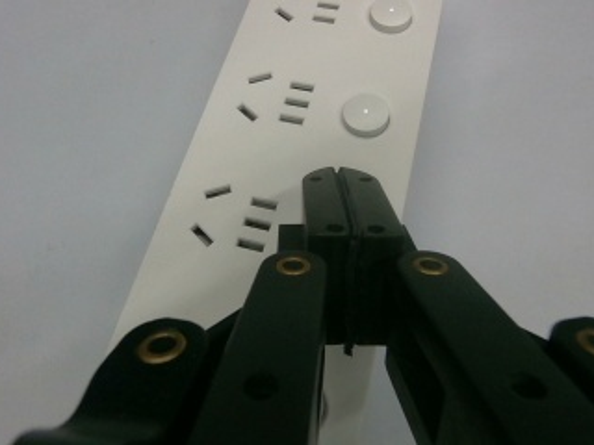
Q: am i right that pixel (446, 266) is further from camera than the strip at pixel (277, 102)
Answer yes or no.
A: no
Q: What distance separates pixel (206, 165) from the strip at pixel (277, 102) (centimetres)? No need to be exact. Number only.
A: 3
Q: what depth is pixel (206, 165) at
Answer in centimetres. No need to be exact. Number only.
A: 12
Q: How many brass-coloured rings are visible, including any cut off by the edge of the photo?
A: There are four brass-coloured rings.
Q: What's the distance to pixel (544, 260) from the camera position (centimetres)? No need to be exact. Number only.
A: 14
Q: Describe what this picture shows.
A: A closed black robot gripper is held over a white power strip with socket slots and round buttons, lying on a plain pale surface.
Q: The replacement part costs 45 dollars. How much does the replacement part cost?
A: The replacement part costs 45 dollars.
